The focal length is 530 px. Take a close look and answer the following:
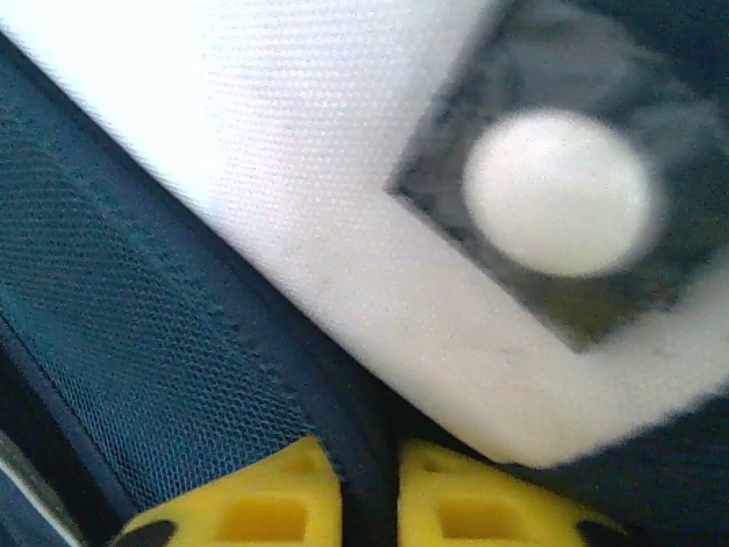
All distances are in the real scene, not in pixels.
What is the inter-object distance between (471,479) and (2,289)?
11.1cm

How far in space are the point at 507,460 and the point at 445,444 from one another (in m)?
0.014

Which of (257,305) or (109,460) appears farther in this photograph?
(109,460)

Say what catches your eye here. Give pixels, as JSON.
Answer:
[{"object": "round snap", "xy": [558, 193]}]

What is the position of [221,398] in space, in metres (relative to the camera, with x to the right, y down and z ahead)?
(-0.027, 0.024, 0.102)

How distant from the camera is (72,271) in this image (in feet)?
0.349

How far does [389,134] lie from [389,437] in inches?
1.79

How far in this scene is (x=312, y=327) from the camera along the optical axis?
0.258 feet

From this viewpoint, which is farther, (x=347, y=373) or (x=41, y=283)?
(x=41, y=283)

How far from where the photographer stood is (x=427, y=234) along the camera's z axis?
0.200 feet

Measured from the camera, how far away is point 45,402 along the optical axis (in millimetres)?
137

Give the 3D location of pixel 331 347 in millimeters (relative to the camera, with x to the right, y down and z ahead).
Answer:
(-5, 11, 79)

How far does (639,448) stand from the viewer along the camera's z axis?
0.061 meters

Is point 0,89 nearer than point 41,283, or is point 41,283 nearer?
point 0,89

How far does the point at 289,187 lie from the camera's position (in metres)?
0.066

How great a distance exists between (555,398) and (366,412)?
27 mm

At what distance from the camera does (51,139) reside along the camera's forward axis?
0.081 m

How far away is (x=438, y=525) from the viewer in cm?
6.4
